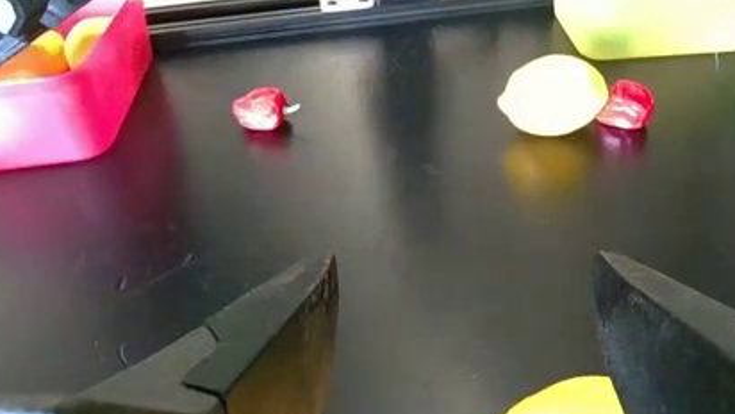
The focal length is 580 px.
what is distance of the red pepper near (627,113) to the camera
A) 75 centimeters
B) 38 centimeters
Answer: B)
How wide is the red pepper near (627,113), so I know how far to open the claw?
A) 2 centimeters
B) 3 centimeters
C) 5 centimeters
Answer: B)
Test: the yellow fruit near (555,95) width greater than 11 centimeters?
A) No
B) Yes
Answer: A)
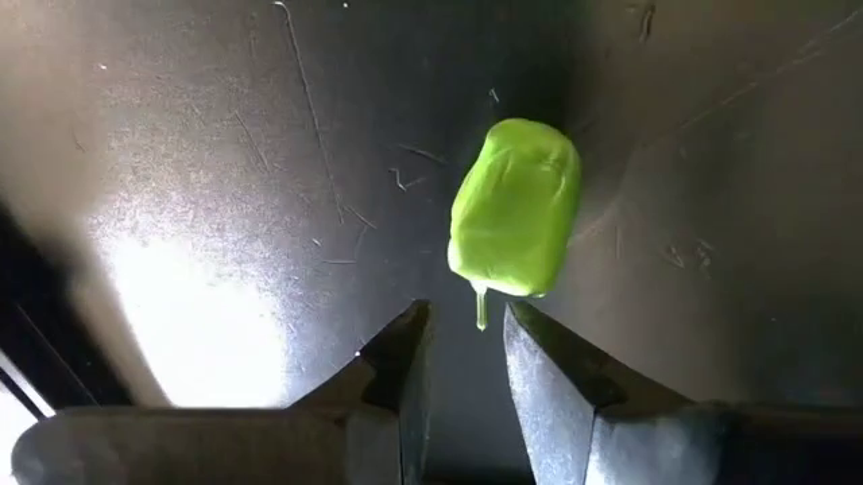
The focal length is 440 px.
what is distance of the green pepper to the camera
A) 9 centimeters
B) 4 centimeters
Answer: A)
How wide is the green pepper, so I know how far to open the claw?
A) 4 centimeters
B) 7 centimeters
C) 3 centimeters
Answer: C)
